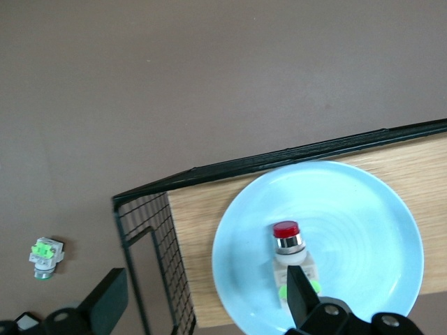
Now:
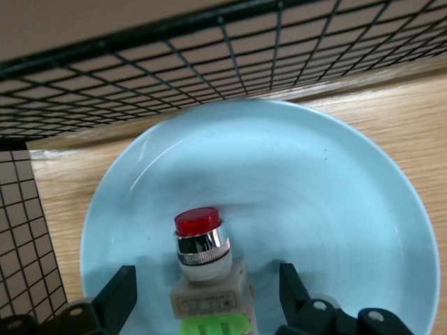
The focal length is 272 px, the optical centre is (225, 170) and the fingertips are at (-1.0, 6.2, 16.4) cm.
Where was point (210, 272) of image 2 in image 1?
[295, 258]
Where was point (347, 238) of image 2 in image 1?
[370, 237]
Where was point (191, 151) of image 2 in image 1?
[276, 188]
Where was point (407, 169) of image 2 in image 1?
[402, 195]
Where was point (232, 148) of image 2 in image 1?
[301, 185]
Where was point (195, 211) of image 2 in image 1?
[283, 224]
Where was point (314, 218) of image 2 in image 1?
[350, 226]
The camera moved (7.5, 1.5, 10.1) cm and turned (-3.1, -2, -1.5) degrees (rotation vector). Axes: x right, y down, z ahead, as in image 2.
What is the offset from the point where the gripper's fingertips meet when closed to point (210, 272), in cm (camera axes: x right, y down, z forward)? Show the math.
Match in image 1: (295, 258)
Lens distortion: small
With the camera's turn undone = (295, 258) rotated by (3.1, 2, 1.5) degrees = (302, 245)
Parallax in x = 302 - 210 = 92 px
Pixels from centre = 302 - 225 = 77 px
Depth = (focal length * move right - pixels from centre * move ahead) / parallax = (272 * 7.5 - 77 * 10.1) / 92 = (2040 - 777.7) / 92 = 1262.3 / 92 = 13.7 cm
Right of the camera = (x - centre x) * depth / focal length = (210 - 225) * 13.7 / 272 = -0.8 cm
Down from the camera = (y - centre y) * depth / focal length = (272 - 170) * 13.7 / 272 = 5.1 cm
Offset = (right, down, depth) - fingertips = (-0.8, 5.1, 13.7) - (-1.0, 6.2, 16.4) = (0.2, -1.1, -2.7) cm
Between the fingers? maybe
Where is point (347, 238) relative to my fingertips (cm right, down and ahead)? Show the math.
Match in image 1: (370, 237)
Lens distortion: small
With the camera's turn undone = (370, 237) rotated by (3.1, 2, 1.5) degrees = (379, 227)
Parallax in x = 379 - 347 = 32 px
Pixels from centre = 379 - 225 = 154 px
Depth = (focal length * move right - pixels from centre * move ahead) / parallax = (272 * 7.5 - 154 * 10.1) / 32 = (2040 - 1555.4) / 32 = 484.6 / 32 = 15.1 cm
Right of the camera = (x - centre x) * depth / focal length = (347 - 225) * 15.1 / 272 = 6.8 cm
Down from the camera = (y - centre y) * depth / focal length = (238 - 170) * 15.1 / 272 = 3.8 cm
Offset = (right, down, depth) - fingertips = (6.8, 3.8, 15.1) - (-1.0, 6.2, 16.4) = (7.8, -2.4, -1.3) cm
Between the fingers? no
